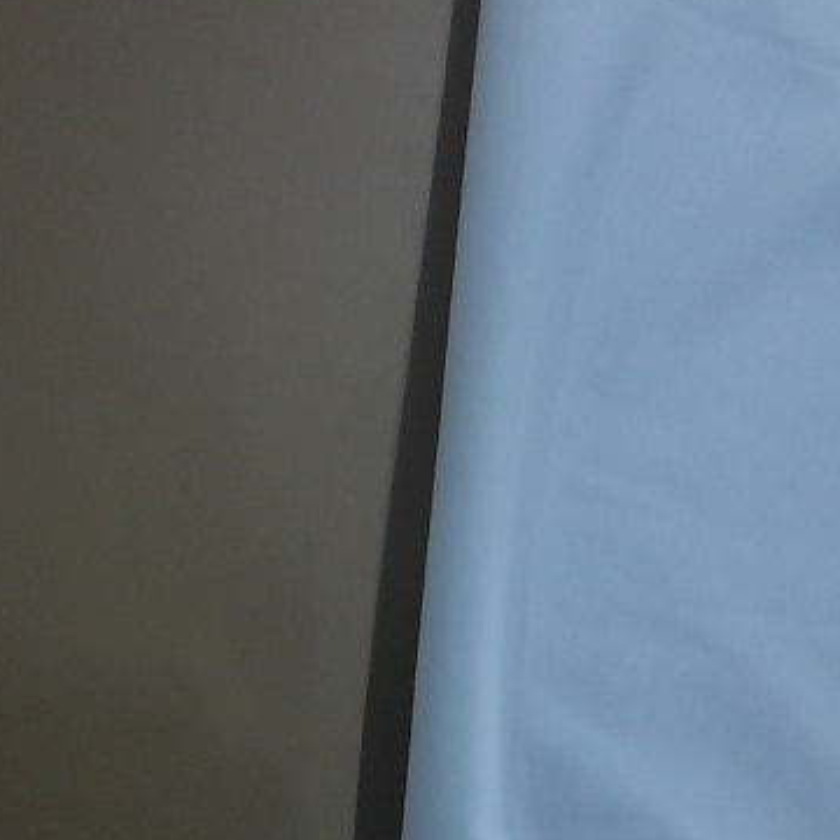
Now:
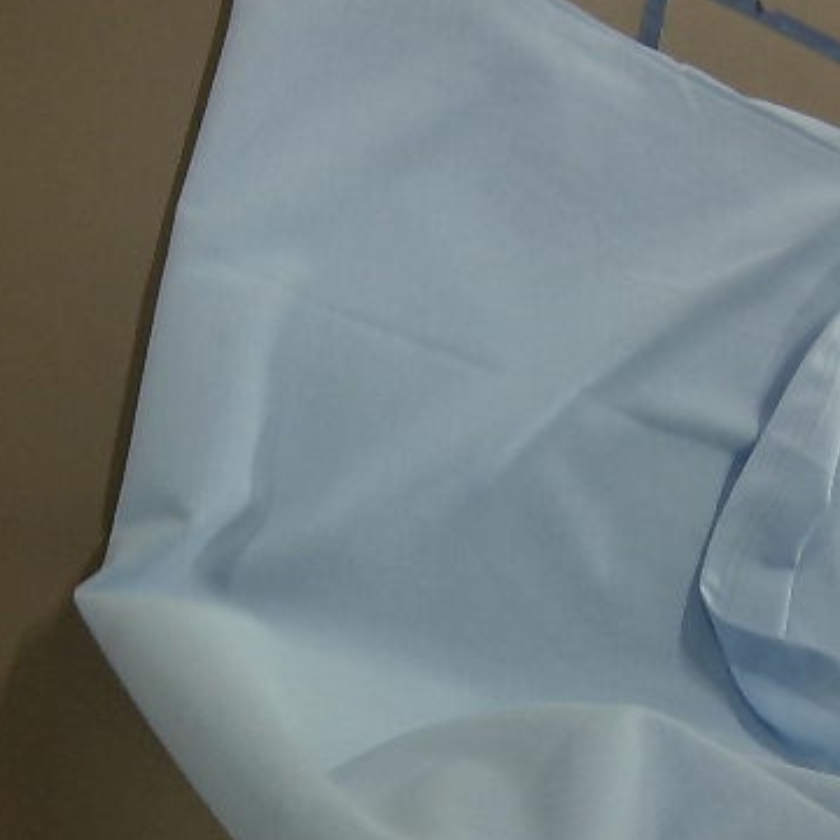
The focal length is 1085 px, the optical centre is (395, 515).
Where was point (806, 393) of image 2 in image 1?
out of view
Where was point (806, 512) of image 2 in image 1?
out of view
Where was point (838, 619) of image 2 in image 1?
out of view
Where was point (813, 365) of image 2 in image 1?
out of view
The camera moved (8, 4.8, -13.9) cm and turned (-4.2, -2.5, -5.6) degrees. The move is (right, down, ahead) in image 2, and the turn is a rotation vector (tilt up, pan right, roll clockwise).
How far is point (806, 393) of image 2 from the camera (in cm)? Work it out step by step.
Same point in image 1: out of view, so can't triangulate
Depth ~ 45.6 cm
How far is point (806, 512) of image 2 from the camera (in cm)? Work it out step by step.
Same point in image 1: out of view, so can't triangulate
Depth ~ 45.1 cm
